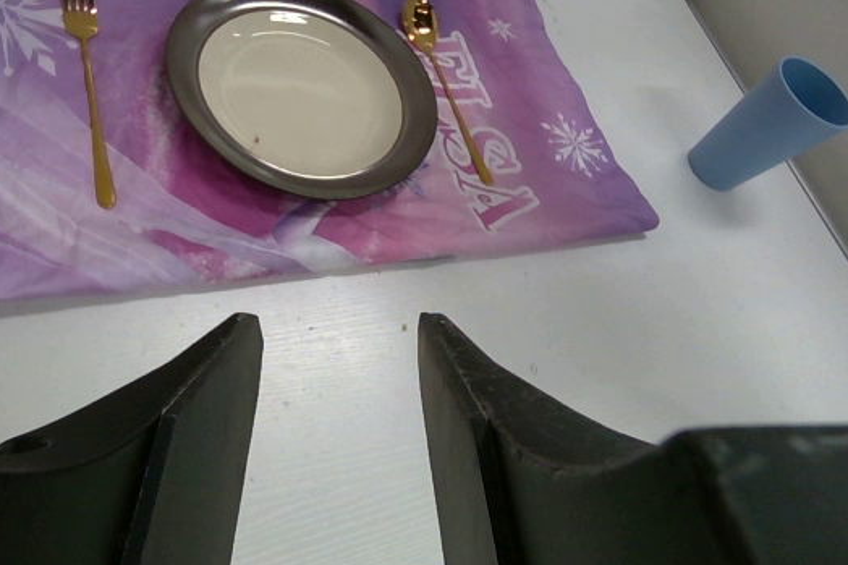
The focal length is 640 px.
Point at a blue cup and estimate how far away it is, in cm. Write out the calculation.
Pixel: (772, 125)
Endpoints: (738, 102), (792, 156)
Size in the image = √((792 - 738)² + (156 - 102)²) = 76 px
Real size ≈ 7.2 cm
Depth = focal length × real size / size in the image = 640 × 7.2 / 76 = 60.6 cm
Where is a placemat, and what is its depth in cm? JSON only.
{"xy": [549, 182], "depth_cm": 57.5}
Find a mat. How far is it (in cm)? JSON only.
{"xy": [324, 230], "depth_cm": 45.9}
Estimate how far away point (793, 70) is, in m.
0.60
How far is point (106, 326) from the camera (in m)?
0.39
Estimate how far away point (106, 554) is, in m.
0.06
